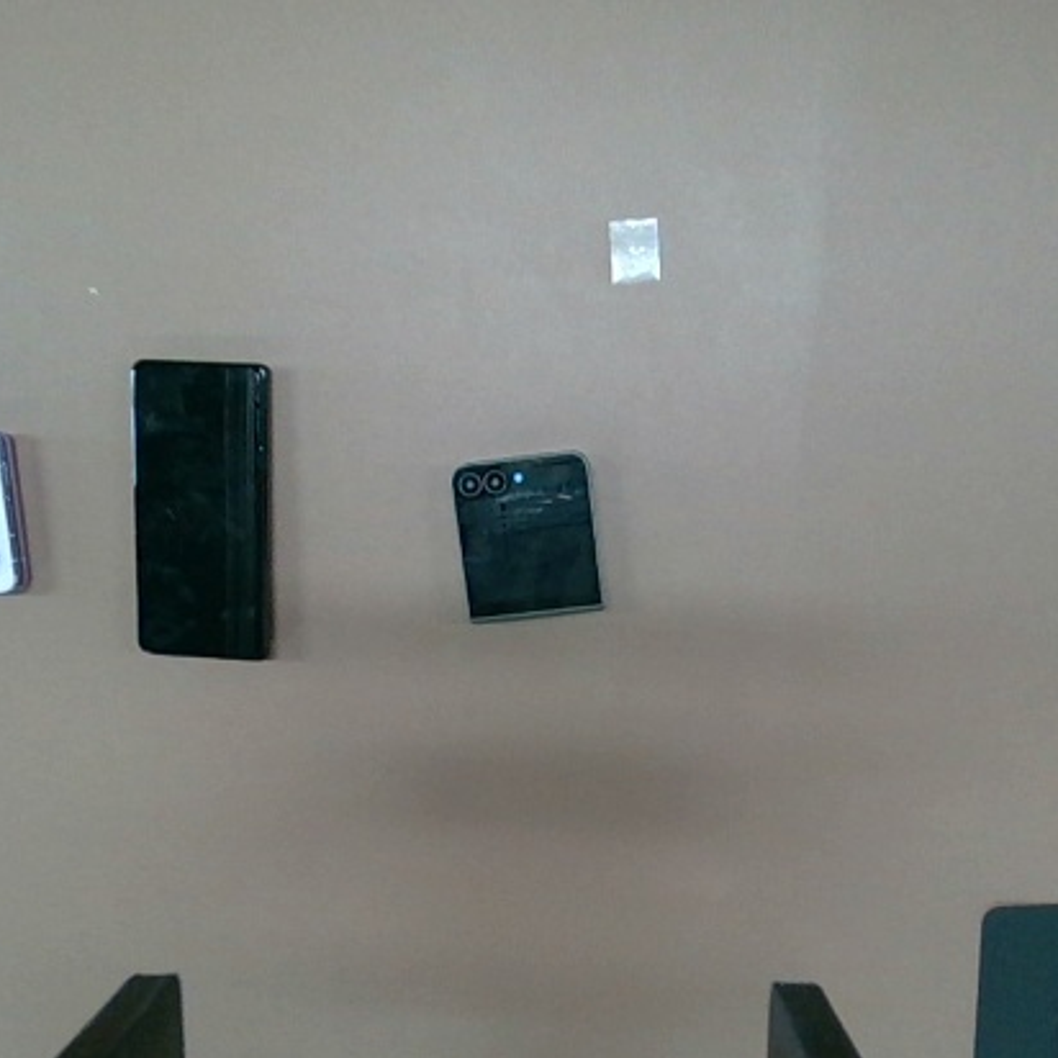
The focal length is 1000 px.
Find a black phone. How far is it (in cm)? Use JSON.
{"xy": [201, 412], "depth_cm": 51.1}
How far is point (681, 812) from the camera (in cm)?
55.2
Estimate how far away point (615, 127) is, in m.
0.48
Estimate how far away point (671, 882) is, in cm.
56.1
